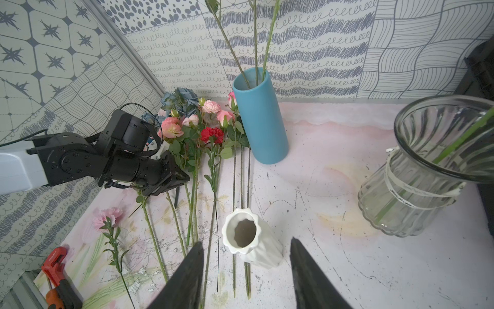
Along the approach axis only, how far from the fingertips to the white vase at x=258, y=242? 7.2 centimetres
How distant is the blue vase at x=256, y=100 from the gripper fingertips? 25.7 centimetres
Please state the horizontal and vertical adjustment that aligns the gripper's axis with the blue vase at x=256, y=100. 1.8 centimetres right / 2.5 centimetres up
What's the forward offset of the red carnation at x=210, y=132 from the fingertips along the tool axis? 41.3 centimetres
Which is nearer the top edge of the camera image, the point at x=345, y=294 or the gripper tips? the gripper tips
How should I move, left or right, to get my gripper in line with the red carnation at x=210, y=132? left
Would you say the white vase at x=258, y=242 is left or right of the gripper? right
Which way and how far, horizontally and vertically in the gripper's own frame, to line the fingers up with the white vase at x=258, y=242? 1.4 centimetres right / 9.0 centimetres down
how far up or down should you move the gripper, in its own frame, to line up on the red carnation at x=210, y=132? 9.3 centimetres down
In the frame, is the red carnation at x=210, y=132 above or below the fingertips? above
